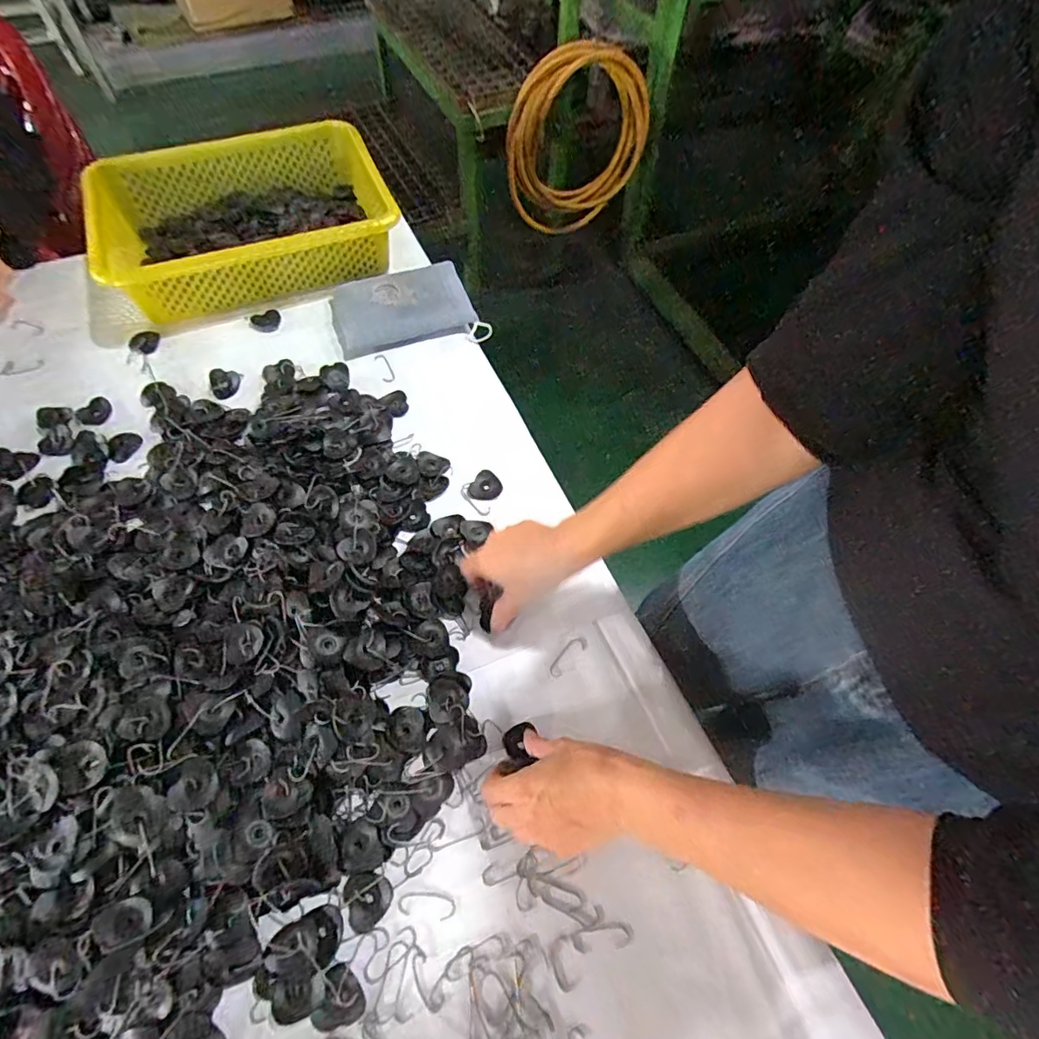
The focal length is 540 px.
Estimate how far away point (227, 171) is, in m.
0.660
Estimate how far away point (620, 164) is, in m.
1.265
